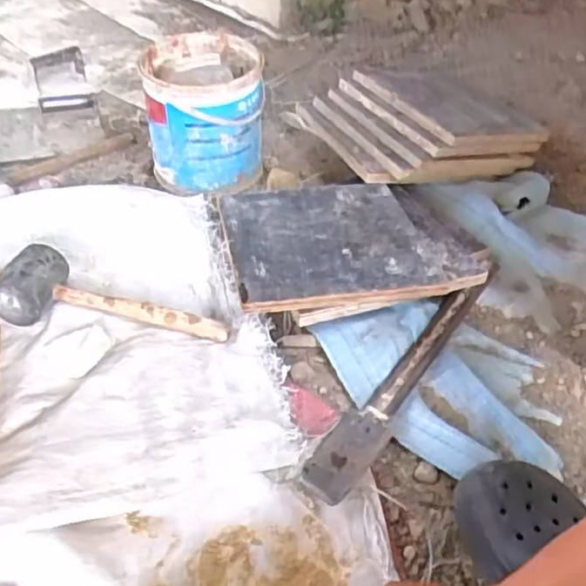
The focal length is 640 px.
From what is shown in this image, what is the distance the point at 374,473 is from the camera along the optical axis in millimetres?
684

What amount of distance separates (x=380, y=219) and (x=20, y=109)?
0.646 meters

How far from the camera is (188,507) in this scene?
0.644m

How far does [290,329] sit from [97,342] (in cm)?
23.0

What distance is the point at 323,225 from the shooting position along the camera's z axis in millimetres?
824

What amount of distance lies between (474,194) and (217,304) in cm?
42.2

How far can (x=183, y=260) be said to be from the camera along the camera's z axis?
0.861m

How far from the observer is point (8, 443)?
0.664m

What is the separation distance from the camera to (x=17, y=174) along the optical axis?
940mm

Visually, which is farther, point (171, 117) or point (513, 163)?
point (513, 163)

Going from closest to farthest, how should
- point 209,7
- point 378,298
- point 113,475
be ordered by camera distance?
point 113,475 < point 378,298 < point 209,7

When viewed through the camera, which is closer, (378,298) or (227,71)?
(378,298)

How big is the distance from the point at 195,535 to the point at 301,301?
0.874 ft

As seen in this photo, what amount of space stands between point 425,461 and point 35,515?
393mm

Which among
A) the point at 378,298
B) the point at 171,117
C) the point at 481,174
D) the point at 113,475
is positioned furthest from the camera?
the point at 481,174

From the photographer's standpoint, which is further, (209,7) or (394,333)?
(209,7)

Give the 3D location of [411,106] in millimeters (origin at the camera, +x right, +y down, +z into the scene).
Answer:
(188, -296, 1016)

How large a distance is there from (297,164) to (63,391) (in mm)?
520

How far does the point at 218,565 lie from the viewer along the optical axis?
60.7 cm

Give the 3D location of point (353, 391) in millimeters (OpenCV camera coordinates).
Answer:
(71, 115, 752)

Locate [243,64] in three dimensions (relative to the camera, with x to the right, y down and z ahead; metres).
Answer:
(-0.074, -0.341, 0.953)

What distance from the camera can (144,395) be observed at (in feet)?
2.348

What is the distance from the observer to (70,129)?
3.429 feet
